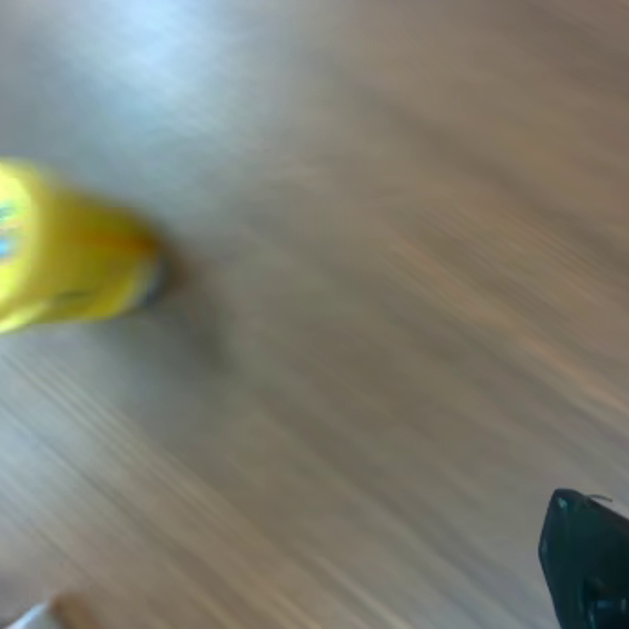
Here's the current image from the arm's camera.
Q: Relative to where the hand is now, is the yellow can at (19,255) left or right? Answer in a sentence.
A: To grasp the yellow can at (19,255), the jaws have to slide left.
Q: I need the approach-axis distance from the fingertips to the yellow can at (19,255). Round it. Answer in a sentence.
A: Ignoring sideways offset, the yellow can at (19,255) is ahead of the fingertips along the gripper's pointing direction by 0.10 meters.
